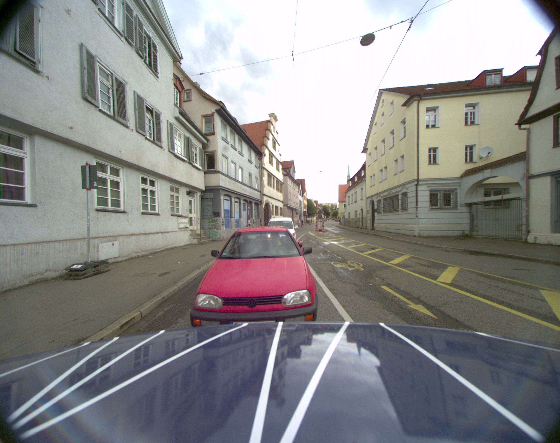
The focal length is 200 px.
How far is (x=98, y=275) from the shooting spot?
17.5 feet

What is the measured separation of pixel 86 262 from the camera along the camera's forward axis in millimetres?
5669

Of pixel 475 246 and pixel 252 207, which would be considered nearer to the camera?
pixel 475 246

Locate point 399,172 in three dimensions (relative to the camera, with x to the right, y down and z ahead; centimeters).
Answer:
(1078, -462, 1791)

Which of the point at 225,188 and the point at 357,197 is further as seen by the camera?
the point at 357,197

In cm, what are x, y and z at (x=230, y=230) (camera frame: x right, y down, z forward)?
(-404, 52, 1582)

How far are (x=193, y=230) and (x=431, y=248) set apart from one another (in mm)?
14457

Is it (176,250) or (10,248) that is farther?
(176,250)

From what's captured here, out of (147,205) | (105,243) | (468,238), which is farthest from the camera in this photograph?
(468,238)

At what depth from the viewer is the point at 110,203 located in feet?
22.1

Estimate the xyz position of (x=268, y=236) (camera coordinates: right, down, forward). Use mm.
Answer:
(-245, 257, 3937)

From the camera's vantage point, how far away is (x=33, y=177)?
15.1 ft

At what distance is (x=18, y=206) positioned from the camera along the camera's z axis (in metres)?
4.49

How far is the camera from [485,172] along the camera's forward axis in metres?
13.0

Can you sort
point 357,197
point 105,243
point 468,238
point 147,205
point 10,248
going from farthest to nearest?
point 357,197
point 468,238
point 147,205
point 105,243
point 10,248

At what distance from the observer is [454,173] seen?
591 inches

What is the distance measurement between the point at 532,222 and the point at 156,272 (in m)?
17.8

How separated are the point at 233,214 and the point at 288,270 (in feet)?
44.9

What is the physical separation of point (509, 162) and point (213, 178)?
1850 centimetres

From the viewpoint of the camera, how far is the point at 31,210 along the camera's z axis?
180 inches

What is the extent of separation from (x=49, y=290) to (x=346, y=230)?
1051 inches

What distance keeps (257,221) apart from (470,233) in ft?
62.1

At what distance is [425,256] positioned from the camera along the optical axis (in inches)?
341
